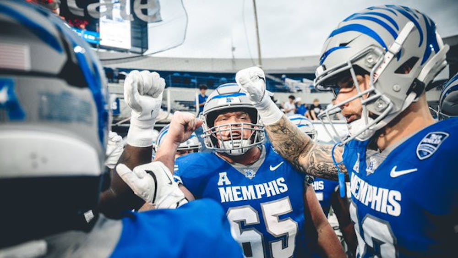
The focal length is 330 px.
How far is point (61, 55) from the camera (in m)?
0.420
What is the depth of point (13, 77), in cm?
38.7
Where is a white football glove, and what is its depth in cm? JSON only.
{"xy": [142, 105], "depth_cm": 80.6}
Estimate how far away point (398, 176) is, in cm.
68.8
